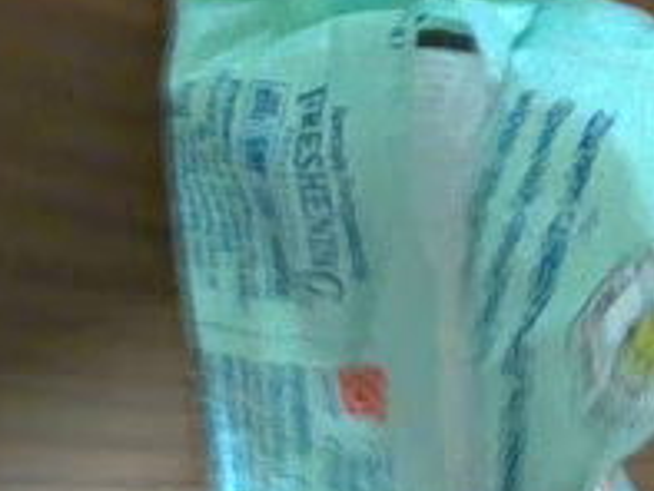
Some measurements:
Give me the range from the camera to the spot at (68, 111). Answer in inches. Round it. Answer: The depth of the spot at (68, 111) is 5 in.
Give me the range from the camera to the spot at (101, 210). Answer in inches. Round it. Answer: The depth of the spot at (101, 210) is 5 in.
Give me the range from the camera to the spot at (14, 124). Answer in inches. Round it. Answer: The depth of the spot at (14, 124) is 4 in.
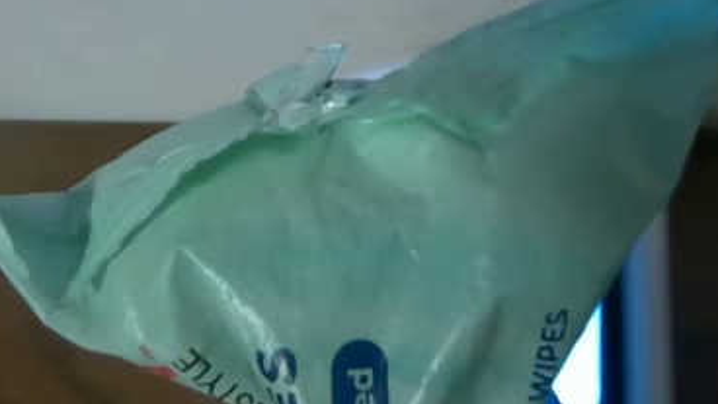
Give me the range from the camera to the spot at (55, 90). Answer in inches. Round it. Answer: The depth of the spot at (55, 90) is 13 in.
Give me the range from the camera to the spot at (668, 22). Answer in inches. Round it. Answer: The depth of the spot at (668, 22) is 3 in.
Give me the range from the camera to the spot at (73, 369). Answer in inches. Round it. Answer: The depth of the spot at (73, 369) is 10 in.
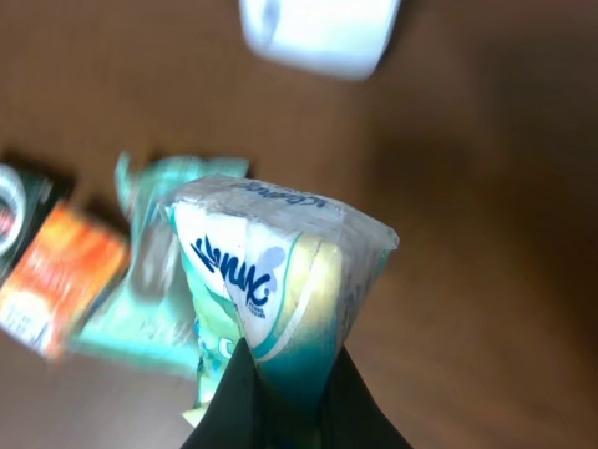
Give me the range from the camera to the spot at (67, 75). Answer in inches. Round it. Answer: The depth of the spot at (67, 75) is 11 in.
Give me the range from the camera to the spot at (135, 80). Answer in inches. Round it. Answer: The depth of the spot at (135, 80) is 11 in.
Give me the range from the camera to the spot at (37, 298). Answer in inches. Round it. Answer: The depth of the spot at (37, 298) is 8 in.
